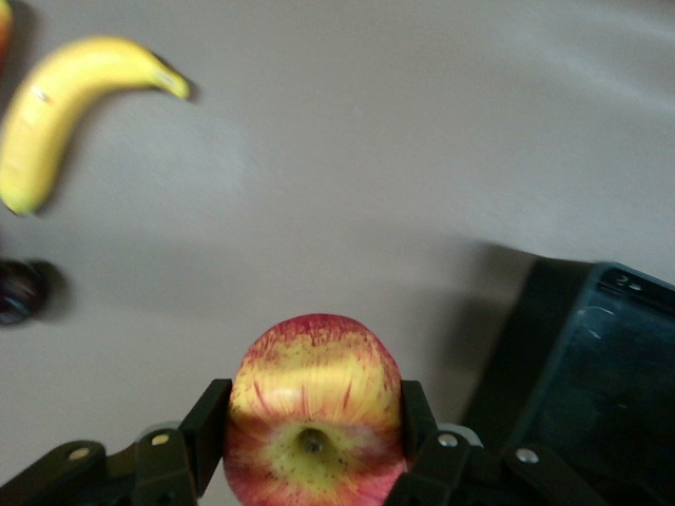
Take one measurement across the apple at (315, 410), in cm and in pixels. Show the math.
Physical span ≈ 5.9 cm
Opposite edges: (228, 410), (400, 410)
Span in pixels = 400 - 228 = 172 px
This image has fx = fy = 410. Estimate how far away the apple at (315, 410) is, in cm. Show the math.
Distance = focal length · physical span / span in pixels = 410 · 5.9 / 172 = 14.1 cm
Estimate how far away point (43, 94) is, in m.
0.328
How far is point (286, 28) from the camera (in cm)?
35.8
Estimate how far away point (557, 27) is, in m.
0.360
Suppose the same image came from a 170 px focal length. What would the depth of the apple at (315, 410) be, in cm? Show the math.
Distance = focal length · physical span / span in pixels = 170 · 5.9 / 172 = 5.8 cm
